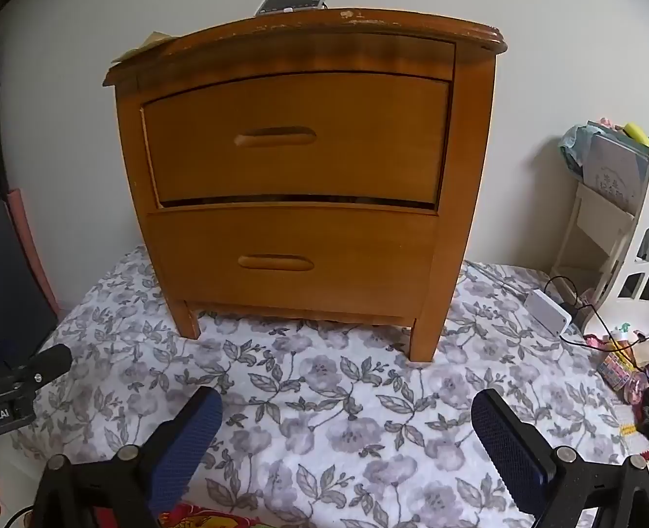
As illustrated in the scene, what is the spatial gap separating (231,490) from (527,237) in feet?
2.806

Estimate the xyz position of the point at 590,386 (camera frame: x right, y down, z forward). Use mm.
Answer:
(503, 214, 360)

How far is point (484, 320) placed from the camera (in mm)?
531

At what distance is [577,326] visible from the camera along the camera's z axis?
496 mm

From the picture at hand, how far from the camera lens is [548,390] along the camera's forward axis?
377mm

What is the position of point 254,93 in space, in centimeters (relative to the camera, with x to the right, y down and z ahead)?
(-8.1, -19.5, 29.5)

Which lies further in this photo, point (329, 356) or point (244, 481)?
point (329, 356)

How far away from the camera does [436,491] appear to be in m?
0.276

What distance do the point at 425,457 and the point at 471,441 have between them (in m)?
0.075

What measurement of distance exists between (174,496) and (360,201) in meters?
0.339

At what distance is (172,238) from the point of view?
0.403 m

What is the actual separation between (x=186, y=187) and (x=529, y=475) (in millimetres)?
436

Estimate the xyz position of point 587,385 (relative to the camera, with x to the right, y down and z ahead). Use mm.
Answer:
(496, 211, 365)

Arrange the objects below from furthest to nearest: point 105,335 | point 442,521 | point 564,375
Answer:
point 105,335 → point 564,375 → point 442,521

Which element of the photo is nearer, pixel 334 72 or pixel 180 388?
pixel 334 72

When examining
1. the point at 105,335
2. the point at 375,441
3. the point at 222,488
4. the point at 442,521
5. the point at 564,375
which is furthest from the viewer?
the point at 105,335

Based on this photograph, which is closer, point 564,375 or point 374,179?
point 374,179

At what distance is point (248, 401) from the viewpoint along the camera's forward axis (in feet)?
1.337

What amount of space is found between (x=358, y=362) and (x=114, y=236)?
3.252 ft

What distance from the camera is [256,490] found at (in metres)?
0.289

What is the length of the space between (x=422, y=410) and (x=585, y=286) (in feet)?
2.382

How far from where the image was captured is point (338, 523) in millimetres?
253

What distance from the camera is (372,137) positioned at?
0.307 metres
